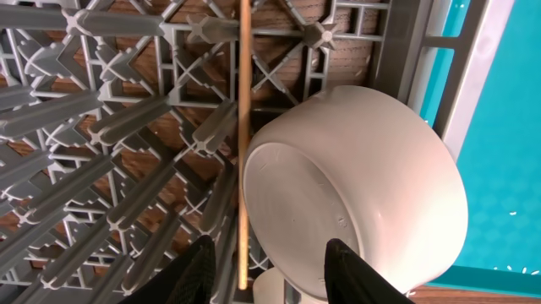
**What's the range from the camera to pixel (75, 264)?**
The camera sees pixel (75, 264) at a depth of 7.4 in.

**I'd like the distance from the camera to pixel (268, 256).**
In camera coordinates, pixel (268, 256) has a depth of 6.3 in.

**How far from the camera would you say the chopstick at (243, 127) is?**
The camera sees the chopstick at (243, 127) at a depth of 7.7 in.

**Find the distance between the bowl at (380, 194) and the camera.**
The distance between the lens and the bowl at (380, 194) is 3.9 in.

**What distance separates pixel (319, 112) from the camera?**
Relative to the camera, pixel (319, 112) sits at a depth of 4.9 in.

